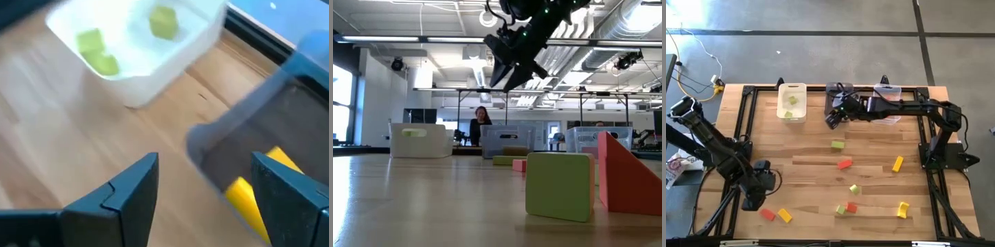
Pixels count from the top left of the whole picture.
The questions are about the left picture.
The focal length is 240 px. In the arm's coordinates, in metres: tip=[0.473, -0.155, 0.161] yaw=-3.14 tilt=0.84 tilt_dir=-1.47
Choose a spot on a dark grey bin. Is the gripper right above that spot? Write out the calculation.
Dark grey bin: pixel (326, 121)
Where the gripper would land: (209, 207)
Gap right in the image ≈ 0.150 m
Gap up in the image ≈ 0.102 m
Image right, in the arm's axes = (cos(yaw), sin(yaw)) = (cos(-3.14), sin(-3.14)) = (-1.000, -0.002)
Image up, in the arm's axes = (-sin(yaw), cos(yaw)) = (0.002, -1.000)
Move = gap right × image right + gap up × image up = 0.150 × (-1.000, -0.002) + 0.102 × (0.002, -1.000) = (-0.150, -0.102) m
Target = tip + move = (0.473, -0.155) + (-0.150, -0.102) = (0.323, -0.257) m
Distance to move = √((-0.150)² + (-0.102)²) = 0.181 m
Lined up (within 0.02 m)? 0.181 ≥ 0.02, so no
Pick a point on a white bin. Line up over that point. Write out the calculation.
White bin: pixel (137, 43)
Where the gripper would land: (209, 207)
Gap right in the image ≈ -0.098 m
Gap up in the image ≈ 0.234 m
Image right, in the arm's axes = (cos(yaw), sin(yaw)) = (cos(-3.14), sin(-3.14)) = (-1.000, -0.002)
Image up, in the arm's axes = (-sin(yaw), cos(yaw)) = (0.002, -1.000)
Move = gap right × image right + gap up × image up = -0.098 × (-1.000, -0.002) + 0.234 × (0.002, -1.000) = (0.098, -0.234) m
Target = tip + move = (0.473, -0.155) + (0.098, -0.234) = (0.571, -0.389) m
Distance to move = √(0.098² + (-0.234)²) = 0.254 m
Lined up to begin with (within 0.02 m)? 0.254 ≥ 0.02, so no
